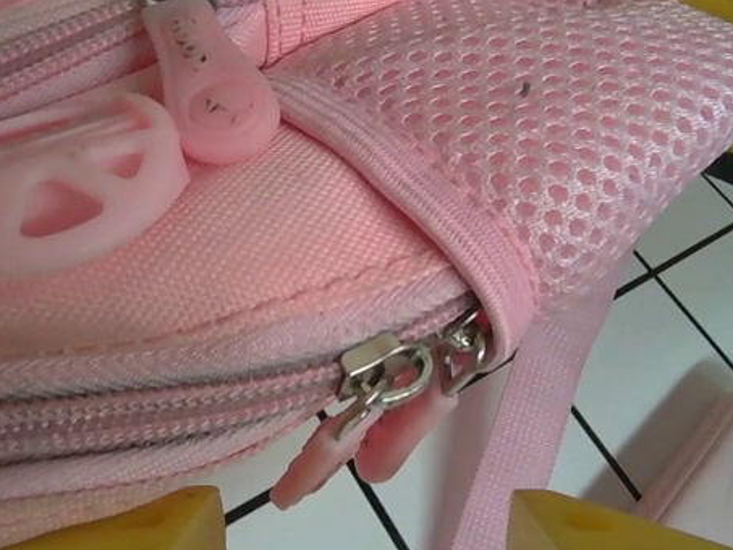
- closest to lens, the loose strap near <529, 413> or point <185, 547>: point <185, 547>
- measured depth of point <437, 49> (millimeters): 96
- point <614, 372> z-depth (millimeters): 291
